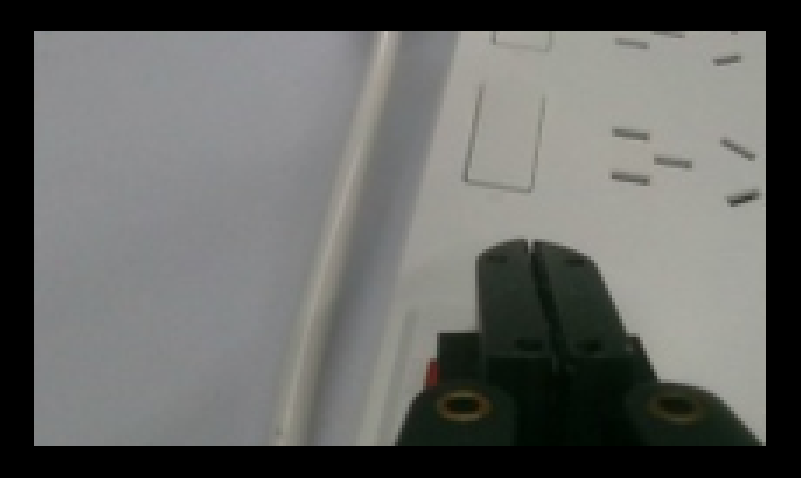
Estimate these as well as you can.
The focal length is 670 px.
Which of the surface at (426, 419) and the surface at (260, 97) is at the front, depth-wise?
the surface at (426, 419)
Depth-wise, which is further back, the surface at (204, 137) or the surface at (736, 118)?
the surface at (204, 137)
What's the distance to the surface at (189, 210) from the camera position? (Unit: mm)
about 161 mm
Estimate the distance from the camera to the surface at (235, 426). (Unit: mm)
about 129 mm
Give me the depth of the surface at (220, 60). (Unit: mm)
about 193 mm
